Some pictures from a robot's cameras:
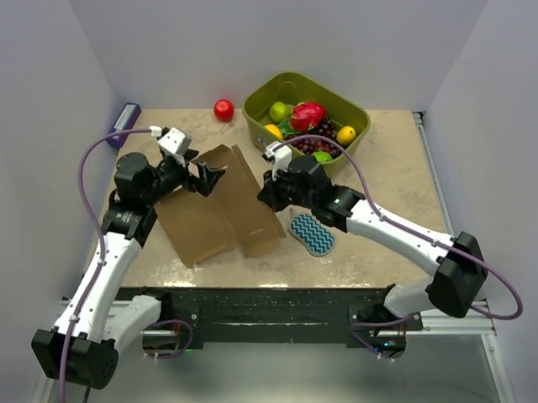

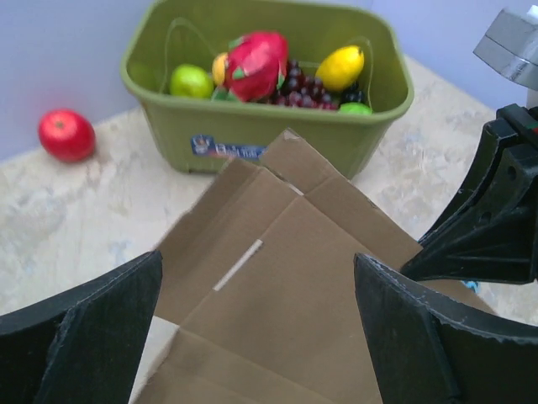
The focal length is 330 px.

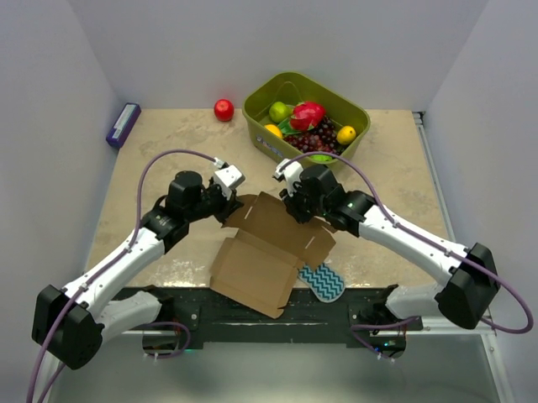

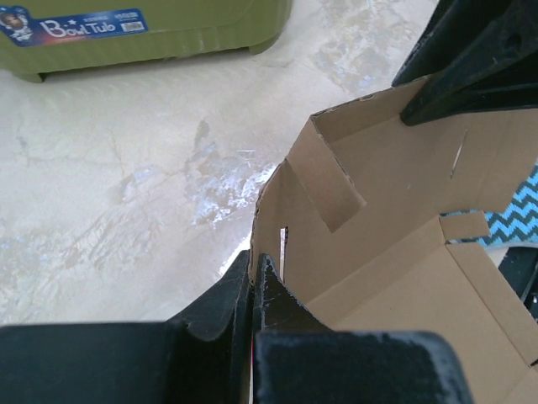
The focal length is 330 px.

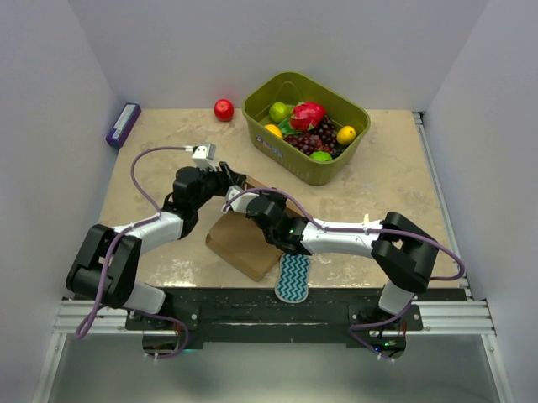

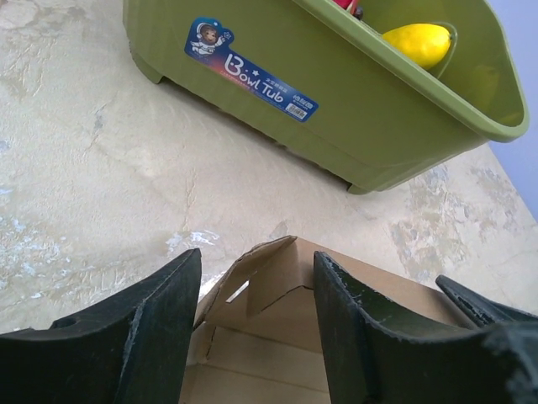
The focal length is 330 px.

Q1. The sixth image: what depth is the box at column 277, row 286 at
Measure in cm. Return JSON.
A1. {"value_cm": 16.1}

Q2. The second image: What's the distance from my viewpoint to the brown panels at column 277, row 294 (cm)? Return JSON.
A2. {"value_cm": 23.8}

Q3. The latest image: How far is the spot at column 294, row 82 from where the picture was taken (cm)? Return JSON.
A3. {"value_cm": 26.6}

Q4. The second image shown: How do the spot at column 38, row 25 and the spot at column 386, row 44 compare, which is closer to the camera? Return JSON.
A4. {"value": "spot at column 38, row 25"}

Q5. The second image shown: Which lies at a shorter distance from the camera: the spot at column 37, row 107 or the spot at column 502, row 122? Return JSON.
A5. {"value": "spot at column 502, row 122"}

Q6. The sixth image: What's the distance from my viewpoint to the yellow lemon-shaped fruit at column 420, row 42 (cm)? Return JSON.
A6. {"value_cm": 38.9}

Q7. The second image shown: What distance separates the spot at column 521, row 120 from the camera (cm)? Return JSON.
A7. {"value_cm": 18.0}

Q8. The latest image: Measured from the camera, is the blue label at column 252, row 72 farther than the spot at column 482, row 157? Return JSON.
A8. {"value": false}

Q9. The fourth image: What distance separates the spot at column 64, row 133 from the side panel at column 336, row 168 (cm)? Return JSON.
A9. {"value_cm": 33.9}

